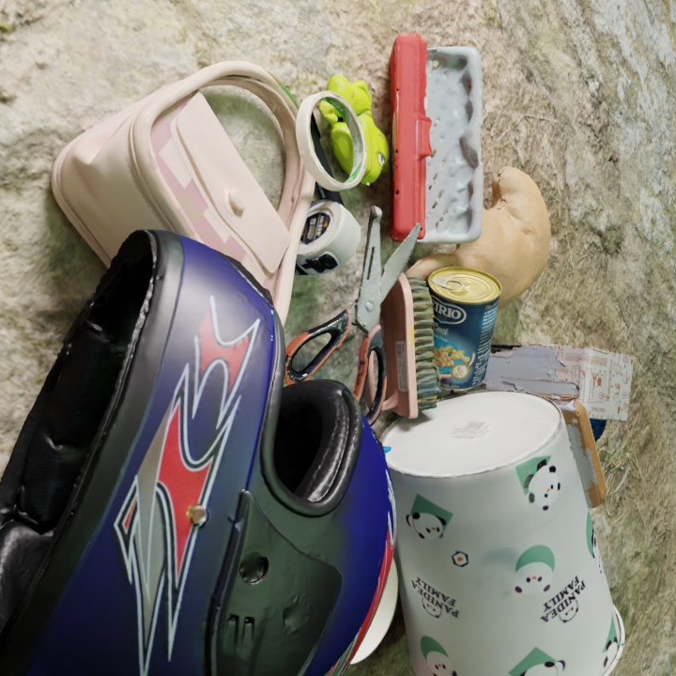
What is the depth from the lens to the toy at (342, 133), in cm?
81.8
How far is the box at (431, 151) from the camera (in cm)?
86.4
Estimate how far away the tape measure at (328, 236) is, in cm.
76.5
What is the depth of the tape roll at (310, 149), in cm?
75.7
